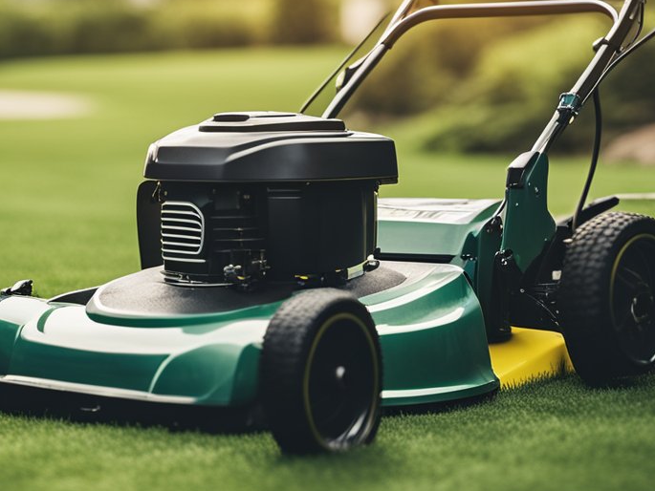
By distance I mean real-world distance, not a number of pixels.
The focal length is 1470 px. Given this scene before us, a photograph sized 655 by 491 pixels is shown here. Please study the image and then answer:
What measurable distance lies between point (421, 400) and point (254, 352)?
1.98ft

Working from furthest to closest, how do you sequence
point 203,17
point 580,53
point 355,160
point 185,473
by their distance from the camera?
point 203,17, point 580,53, point 355,160, point 185,473

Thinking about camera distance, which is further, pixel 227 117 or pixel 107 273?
pixel 107 273

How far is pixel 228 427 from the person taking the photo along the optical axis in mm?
4111

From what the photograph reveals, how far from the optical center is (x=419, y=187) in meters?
11.6

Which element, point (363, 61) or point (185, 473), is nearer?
point (185, 473)

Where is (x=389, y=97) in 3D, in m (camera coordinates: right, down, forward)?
(0.76, -1.80, 17.91)

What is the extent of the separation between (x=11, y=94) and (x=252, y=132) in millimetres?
19543

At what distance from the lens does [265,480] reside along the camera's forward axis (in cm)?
367

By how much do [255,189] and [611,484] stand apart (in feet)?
4.56

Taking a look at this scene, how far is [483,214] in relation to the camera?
5010mm

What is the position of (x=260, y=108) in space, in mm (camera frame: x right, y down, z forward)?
(-850, -1742, 18585)

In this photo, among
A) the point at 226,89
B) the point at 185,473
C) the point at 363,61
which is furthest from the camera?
the point at 226,89

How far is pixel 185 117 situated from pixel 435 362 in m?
14.8

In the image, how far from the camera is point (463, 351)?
4.52 meters

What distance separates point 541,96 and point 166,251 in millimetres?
10669

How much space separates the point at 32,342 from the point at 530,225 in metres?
1.73

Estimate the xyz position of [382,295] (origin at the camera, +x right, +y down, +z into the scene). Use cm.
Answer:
(17, 15, 451)

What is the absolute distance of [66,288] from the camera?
6.97 metres

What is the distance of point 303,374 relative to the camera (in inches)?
148

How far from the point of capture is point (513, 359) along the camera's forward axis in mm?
4831

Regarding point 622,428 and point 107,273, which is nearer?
point 622,428

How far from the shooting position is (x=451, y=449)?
3.98 metres
